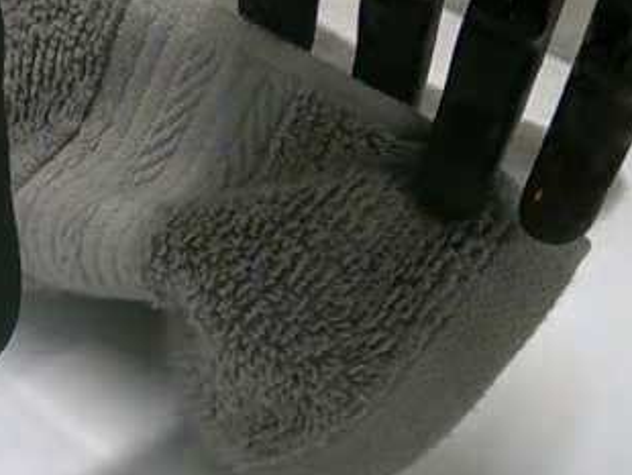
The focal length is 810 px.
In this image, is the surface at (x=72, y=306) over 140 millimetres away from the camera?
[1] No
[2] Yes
[2] Yes
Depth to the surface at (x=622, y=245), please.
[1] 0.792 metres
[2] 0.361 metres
[2] 0.361 metres
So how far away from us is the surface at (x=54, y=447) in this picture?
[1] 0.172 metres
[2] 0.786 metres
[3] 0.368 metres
[1] 0.172 metres
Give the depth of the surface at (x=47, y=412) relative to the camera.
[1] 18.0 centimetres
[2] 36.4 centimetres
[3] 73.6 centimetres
[1] 18.0 centimetres
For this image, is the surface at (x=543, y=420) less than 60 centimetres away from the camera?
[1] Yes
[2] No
[1] Yes
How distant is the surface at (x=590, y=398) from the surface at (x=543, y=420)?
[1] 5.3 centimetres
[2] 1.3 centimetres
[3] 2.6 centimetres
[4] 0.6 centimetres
[3] 2.6 centimetres
